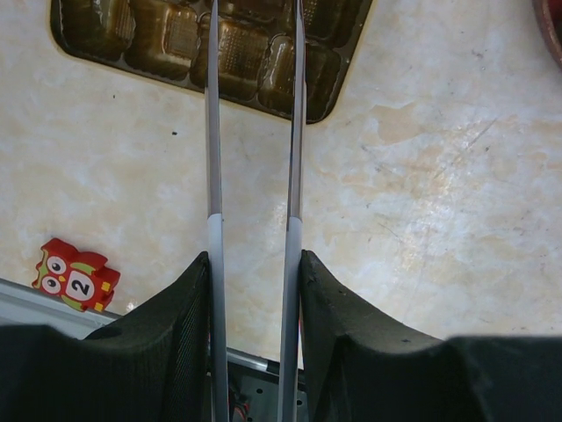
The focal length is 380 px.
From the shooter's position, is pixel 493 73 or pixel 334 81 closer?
pixel 334 81

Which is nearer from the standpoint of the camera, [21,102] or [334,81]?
[334,81]

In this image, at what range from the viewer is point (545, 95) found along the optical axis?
27.2cm

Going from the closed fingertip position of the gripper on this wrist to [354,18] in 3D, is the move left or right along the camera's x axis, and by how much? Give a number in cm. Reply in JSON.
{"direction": "right", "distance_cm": 5.0}

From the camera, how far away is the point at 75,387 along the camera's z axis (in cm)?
3.9

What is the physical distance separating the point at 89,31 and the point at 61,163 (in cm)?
11.6

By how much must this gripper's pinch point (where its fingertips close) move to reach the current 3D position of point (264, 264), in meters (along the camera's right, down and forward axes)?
(-0.005, 0.027, 0.181)

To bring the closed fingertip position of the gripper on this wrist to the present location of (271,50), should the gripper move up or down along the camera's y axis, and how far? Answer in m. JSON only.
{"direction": "up", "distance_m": 0.124}

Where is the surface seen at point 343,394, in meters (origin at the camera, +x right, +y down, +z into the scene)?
(0.011, 0.034, 0.071)

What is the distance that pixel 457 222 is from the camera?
308 millimetres

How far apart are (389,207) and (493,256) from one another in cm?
9.5

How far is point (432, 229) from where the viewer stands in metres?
0.311

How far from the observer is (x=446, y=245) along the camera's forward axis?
12.42 inches

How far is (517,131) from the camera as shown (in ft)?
0.923

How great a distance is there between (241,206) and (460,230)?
0.580 feet

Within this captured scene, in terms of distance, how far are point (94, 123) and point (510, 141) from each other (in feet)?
1.035

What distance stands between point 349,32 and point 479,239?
197mm

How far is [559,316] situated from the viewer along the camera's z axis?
333 millimetres

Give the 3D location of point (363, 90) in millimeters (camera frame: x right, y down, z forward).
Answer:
(59, -86, 276)

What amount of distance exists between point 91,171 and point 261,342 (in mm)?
217

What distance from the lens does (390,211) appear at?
1.009ft

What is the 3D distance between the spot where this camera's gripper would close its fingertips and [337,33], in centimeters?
16.8

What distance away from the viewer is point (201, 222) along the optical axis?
31.9 centimetres

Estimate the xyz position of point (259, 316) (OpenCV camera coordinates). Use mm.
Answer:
(-20, 97, 350)

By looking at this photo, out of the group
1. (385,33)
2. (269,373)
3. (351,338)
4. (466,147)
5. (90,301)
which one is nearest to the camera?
(351,338)

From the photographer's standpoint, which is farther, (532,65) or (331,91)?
(532,65)

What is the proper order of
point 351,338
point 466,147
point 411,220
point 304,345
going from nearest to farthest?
point 351,338 < point 304,345 < point 466,147 < point 411,220
